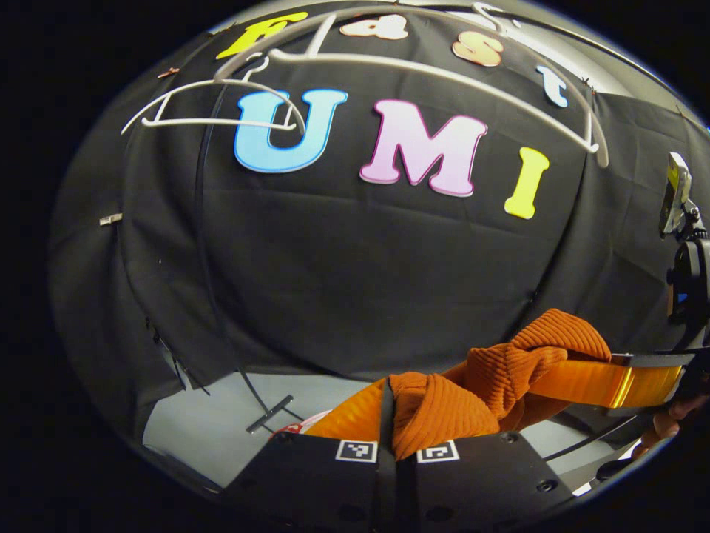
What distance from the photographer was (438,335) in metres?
0.913

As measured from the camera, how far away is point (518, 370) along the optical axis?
4.14 inches

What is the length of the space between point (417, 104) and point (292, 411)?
4.515 ft

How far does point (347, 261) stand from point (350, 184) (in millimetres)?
256

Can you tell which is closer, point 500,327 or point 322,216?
point 322,216

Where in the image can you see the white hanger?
(220, 111)

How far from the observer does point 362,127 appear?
0.535 m

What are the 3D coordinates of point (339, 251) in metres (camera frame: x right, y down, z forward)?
(-0.048, -0.050, 0.692)

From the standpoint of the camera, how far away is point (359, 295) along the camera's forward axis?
0.776 meters

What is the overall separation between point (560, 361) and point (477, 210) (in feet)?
2.168

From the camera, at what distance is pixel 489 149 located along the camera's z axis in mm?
550

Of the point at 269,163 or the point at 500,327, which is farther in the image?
the point at 500,327

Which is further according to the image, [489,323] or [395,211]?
[489,323]

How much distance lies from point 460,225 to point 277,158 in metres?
0.586

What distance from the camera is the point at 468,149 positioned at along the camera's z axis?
558mm

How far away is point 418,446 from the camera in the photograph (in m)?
0.064

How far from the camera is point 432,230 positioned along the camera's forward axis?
0.674m

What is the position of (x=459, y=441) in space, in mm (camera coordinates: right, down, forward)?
(36, 78, 61)
